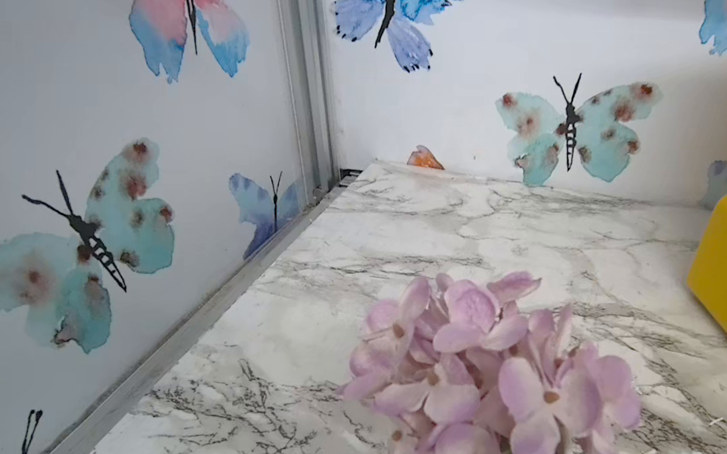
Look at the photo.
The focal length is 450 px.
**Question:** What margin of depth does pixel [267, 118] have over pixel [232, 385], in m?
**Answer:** Around 0.225 meters.

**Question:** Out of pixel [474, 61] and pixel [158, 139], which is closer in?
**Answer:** Pixel [158, 139].

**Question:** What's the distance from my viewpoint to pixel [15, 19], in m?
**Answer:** Around 0.306 meters.

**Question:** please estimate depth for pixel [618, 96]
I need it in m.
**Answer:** Around 0.419 meters.

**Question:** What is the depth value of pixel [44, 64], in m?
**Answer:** Around 0.321 meters.

